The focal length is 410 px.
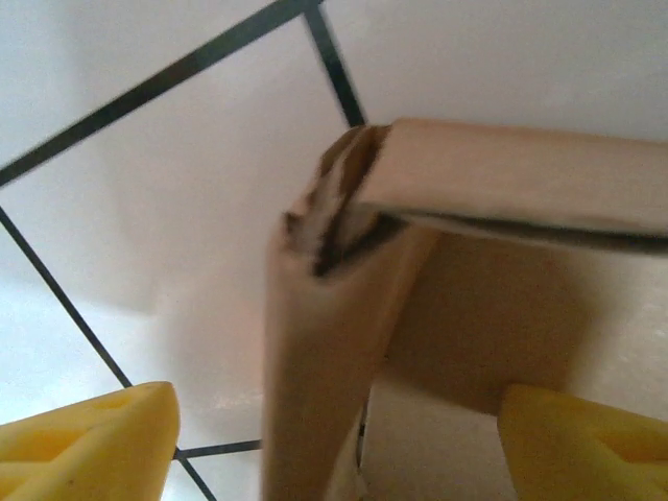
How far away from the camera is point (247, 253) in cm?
10.0

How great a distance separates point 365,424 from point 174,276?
65mm

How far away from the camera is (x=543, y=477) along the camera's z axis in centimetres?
7.6

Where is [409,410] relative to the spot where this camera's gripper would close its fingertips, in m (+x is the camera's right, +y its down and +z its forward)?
(0.019, 0.007, 0.014)

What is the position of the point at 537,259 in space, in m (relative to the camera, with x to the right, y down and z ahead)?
(0.041, 0.001, 0.082)

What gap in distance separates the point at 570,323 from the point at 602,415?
0.02 meters

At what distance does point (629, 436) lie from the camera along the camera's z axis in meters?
0.07

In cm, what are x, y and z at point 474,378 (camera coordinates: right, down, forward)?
(3.4, 3.0, 9.9)

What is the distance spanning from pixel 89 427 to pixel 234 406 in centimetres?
5.9

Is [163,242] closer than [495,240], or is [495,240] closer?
[495,240]

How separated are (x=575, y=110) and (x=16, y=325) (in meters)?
0.17

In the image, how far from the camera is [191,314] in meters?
0.11

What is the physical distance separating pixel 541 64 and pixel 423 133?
0.074 feet

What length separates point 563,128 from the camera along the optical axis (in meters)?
0.07

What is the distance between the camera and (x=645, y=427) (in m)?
0.07

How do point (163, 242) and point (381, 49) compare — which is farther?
point (163, 242)

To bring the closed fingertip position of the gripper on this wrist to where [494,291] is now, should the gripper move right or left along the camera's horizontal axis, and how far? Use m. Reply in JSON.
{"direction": "right", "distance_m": 0.033}

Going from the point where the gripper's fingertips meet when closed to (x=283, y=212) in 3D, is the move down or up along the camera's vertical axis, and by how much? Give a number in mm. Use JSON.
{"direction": "up", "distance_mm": 43}

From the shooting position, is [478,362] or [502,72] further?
[478,362]

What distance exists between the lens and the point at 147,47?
0.08 meters

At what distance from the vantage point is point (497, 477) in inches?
4.47

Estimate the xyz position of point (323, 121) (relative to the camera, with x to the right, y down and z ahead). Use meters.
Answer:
(-0.002, -0.026, 0.083)

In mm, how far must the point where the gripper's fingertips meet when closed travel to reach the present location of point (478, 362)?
34

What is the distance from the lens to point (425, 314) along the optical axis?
0.307 feet

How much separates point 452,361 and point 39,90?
0.12 metres
